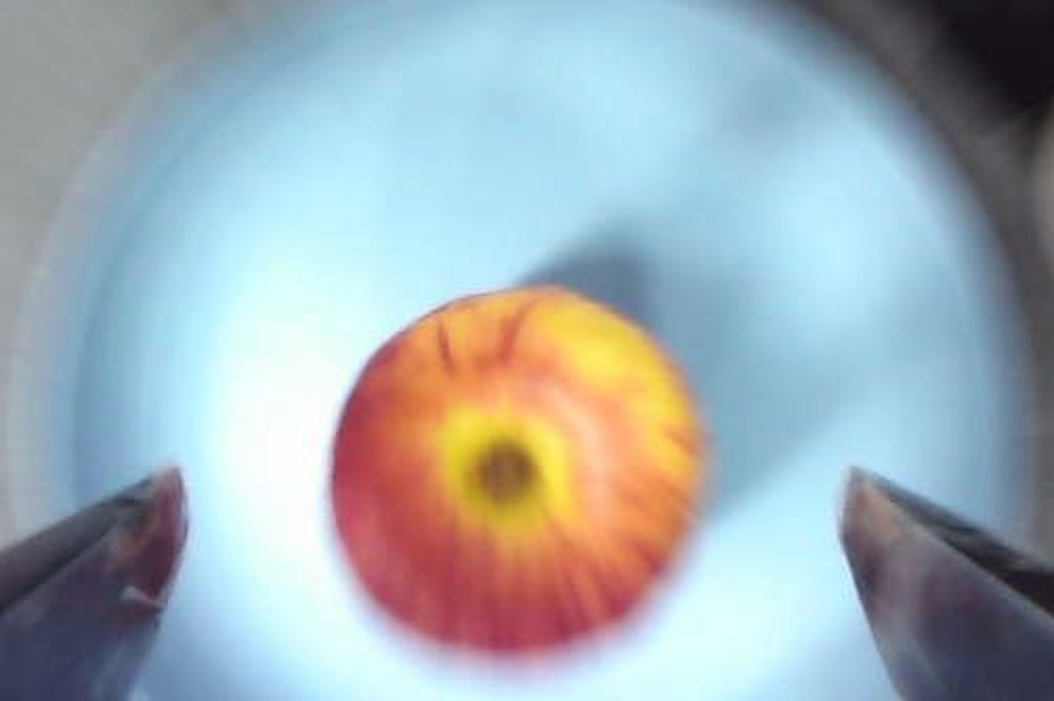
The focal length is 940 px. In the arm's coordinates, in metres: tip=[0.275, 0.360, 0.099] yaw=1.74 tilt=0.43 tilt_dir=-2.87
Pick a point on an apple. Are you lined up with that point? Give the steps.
Apple: at (517, 464)
Spot straight below the gripper: (523, 480)
Error right in the image ~ -0.002 m
Error up in the image ~ 0.002 m
Image right, in the arm's axes = (cos(yaw), sin(yaw)) = (cos(1.74), sin(1.74)) = (-0.168, 0.986)
Image up, in the arm's axes = (-sin(yaw), cos(yaw)) = (-0.986, -0.168)
Move = error right * image right + error up * image up = -0.002 * (-0.168, 0.986) + 0.002 * (-0.986, -0.168) = (-0.002, -0.002) m
Target = tip + move = (0.275, 0.360) + (-0.002, -0.002) = (0.273, 0.358) m
Length of the move = sqrt((-0.002)**2 + (-0.002)**2) = 0.003 m
Lined up (within 0.02 m)? 0.003 < 0.02, so yes
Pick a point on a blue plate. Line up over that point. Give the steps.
Blue plate: at (462, 129)
Spot straight below the gripper: (523, 480)
Error right in the image ~ -0.016 m
Error up in the image ~ 0.071 m
Image right, in the arm's axes = (cos(yaw), sin(yaw)) = (cos(1.74), sin(1.74)) = (-0.168, 0.986)
Image up, in the arm's axes = (-sin(yaw), cos(yaw)) = (-0.986, -0.168)
Move = error right * image right + error up * image up = -0.016 * (-0.168, 0.986) + 0.071 * (-0.986, -0.168) = (-0.067, -0.028) m
Target = tip + move = (0.275, 0.360) + (-0.067, -0.028) = (0.208, 0.332) m
Length of the move = sqrt((-0.067)**2 + (-0.028)**2) = 0.073 m
Lined up to begin with (within 0.02 m)? 0.073 >= 0.02, so no
